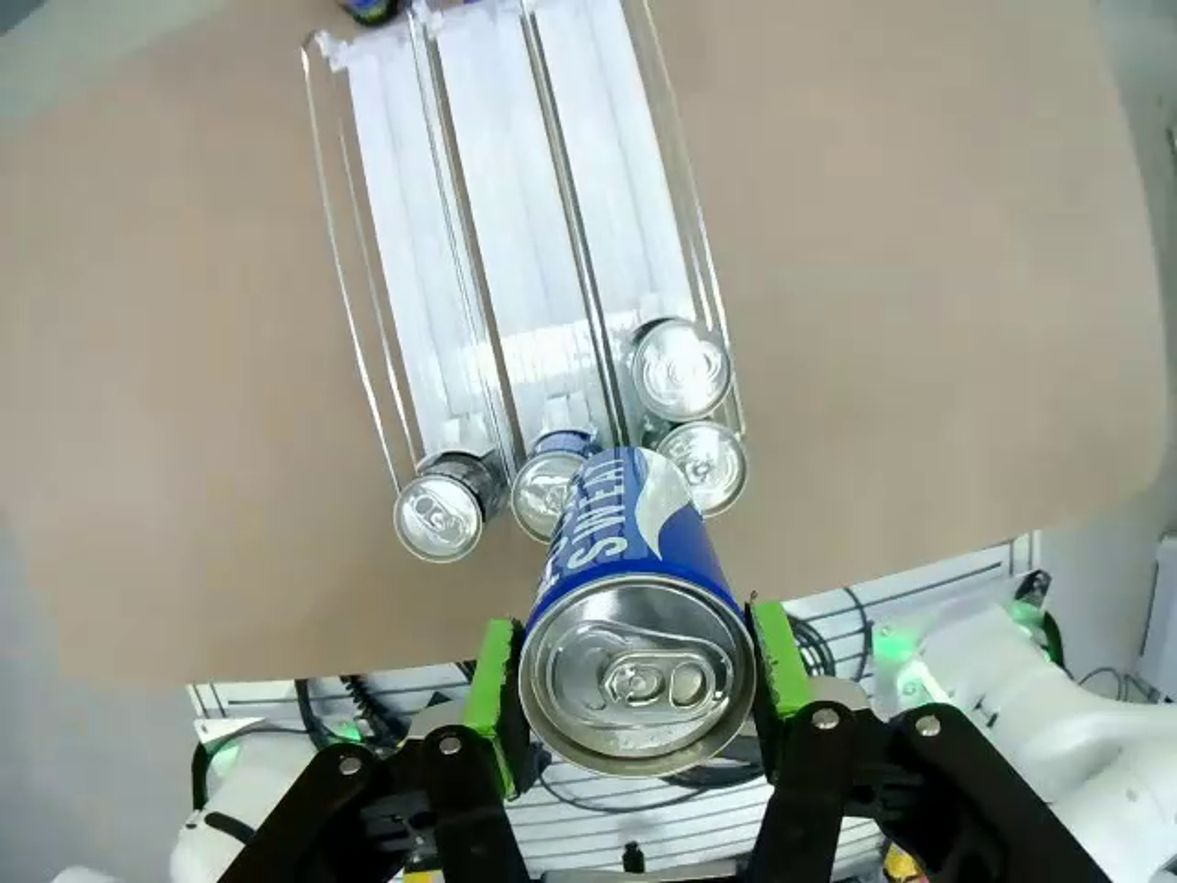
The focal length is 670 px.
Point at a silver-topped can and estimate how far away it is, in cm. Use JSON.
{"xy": [455, 492], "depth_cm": 36.8}
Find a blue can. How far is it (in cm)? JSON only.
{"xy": [639, 666], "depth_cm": 13.1}
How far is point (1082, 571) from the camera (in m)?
1.402
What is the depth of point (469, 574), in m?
0.509
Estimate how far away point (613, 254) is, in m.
0.456
